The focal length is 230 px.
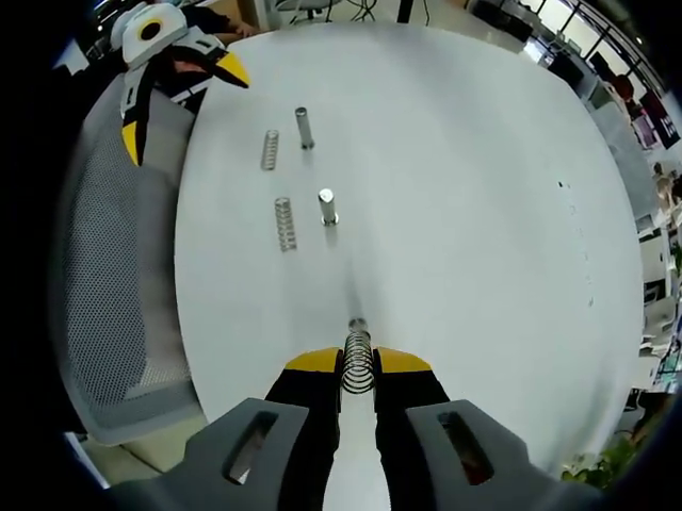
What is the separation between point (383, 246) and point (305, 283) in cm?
8.3

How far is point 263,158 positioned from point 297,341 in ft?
0.670

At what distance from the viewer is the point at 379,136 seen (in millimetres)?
244

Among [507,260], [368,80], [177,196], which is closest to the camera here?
[507,260]

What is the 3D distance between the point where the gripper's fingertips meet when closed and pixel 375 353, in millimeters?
24

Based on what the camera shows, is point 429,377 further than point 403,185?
No

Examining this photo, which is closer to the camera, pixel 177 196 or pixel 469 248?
pixel 469 248

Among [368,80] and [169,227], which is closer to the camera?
[169,227]

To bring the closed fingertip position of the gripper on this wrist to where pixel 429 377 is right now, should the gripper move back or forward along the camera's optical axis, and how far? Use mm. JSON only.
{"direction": "back", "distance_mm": 52}

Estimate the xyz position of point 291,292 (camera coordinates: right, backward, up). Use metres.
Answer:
(-0.055, -0.206, -0.038)

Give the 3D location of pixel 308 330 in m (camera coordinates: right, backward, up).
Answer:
(-0.039, -0.200, -0.073)

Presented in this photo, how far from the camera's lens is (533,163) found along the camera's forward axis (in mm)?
252

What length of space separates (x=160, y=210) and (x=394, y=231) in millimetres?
299

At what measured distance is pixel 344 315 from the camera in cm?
20.3

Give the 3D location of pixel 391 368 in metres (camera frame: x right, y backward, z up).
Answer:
(0.017, -0.084, -0.048)

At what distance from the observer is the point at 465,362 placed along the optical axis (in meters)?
0.195

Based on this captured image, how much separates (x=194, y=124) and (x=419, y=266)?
385 millimetres

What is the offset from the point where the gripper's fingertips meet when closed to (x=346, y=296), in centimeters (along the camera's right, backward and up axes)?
(-0.7, -8.1, 2.1)

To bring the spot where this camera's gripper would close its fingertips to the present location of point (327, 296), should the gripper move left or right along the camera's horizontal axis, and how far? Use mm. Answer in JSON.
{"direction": "left", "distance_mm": 25}

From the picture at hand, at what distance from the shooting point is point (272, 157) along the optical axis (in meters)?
0.233

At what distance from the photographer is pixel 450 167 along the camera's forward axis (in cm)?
23.9

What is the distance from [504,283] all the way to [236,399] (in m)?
0.325

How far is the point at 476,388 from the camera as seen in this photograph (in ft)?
0.619

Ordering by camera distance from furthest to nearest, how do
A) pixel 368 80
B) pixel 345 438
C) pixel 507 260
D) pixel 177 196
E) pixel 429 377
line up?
pixel 368 80 → pixel 177 196 → pixel 507 260 → pixel 345 438 → pixel 429 377

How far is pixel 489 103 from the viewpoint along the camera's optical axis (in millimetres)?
273

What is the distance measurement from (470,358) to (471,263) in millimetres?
103

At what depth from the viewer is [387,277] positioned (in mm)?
211
